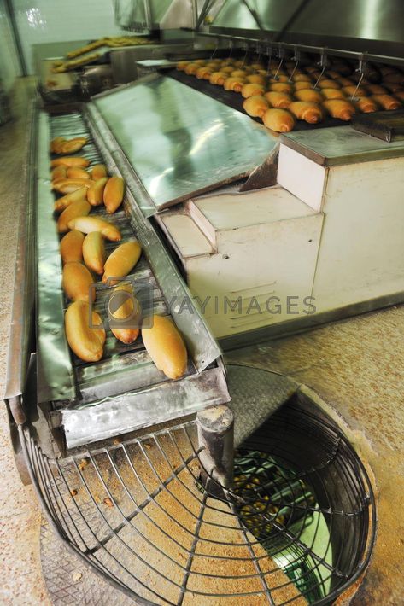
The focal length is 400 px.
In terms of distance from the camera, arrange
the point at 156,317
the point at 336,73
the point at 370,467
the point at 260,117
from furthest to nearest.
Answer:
1. the point at 336,73
2. the point at 260,117
3. the point at 370,467
4. the point at 156,317

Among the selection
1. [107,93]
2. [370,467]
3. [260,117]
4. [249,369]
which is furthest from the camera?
[107,93]

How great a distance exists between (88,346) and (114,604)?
741 millimetres

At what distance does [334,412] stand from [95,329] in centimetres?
107

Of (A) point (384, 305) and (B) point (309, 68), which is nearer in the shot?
(A) point (384, 305)

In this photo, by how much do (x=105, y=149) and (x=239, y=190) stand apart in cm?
110

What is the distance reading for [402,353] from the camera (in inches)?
78.0

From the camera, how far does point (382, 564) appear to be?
1218 millimetres

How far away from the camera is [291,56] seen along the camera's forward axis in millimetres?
3213

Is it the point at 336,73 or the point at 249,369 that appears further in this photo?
the point at 336,73

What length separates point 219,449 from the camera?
120 cm

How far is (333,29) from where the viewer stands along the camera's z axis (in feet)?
7.71

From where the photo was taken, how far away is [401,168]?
1.76m

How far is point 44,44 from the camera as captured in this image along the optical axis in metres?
7.23

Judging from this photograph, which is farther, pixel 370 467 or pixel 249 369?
pixel 249 369

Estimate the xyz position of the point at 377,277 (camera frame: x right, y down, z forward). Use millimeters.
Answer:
(925, -133, 2135)

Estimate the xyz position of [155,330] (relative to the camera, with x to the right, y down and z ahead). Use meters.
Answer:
(-0.13, 0.08, 1.14)

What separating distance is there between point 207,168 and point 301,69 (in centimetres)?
179

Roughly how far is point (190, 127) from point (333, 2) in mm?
1113

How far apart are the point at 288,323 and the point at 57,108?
3071mm

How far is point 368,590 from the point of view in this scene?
1.16 m

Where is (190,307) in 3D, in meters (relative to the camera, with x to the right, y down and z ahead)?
(-0.03, 0.01, 1.22)

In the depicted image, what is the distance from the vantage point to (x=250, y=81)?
280 cm
